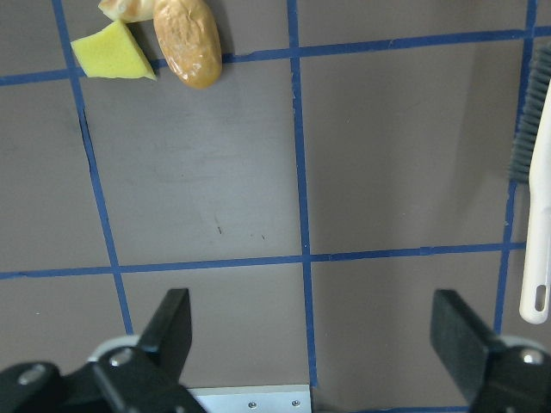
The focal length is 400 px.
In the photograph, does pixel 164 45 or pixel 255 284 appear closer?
pixel 164 45

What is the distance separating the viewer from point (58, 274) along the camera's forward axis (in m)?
0.49

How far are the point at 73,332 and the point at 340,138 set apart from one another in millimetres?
407

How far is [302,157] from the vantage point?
445mm

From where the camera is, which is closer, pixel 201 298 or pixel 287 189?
pixel 287 189

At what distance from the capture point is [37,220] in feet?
1.54

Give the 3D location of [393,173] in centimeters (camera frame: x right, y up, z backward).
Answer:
(12.7, 3.6, -44.5)

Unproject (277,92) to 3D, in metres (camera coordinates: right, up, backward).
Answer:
(-0.002, 0.122, -0.429)

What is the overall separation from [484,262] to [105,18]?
0.50 m

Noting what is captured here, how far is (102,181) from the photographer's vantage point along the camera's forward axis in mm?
458

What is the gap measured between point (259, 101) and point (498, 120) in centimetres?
25.9

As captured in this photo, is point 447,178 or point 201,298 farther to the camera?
point 201,298

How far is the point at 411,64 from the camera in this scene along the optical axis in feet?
1.37

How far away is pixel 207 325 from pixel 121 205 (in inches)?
7.07

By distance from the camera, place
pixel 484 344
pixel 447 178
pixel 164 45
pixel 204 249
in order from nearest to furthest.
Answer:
pixel 484 344, pixel 164 45, pixel 447 178, pixel 204 249

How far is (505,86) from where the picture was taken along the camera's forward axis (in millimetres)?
421

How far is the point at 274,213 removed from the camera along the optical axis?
0.46 m

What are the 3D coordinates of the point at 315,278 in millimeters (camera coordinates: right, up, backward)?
(43, -87, -476)

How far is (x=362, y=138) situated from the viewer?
0.44 meters

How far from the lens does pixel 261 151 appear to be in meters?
0.44

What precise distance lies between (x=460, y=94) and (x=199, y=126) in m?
0.28

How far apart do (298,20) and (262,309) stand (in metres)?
0.33

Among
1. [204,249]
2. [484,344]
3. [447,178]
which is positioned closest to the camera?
[484,344]
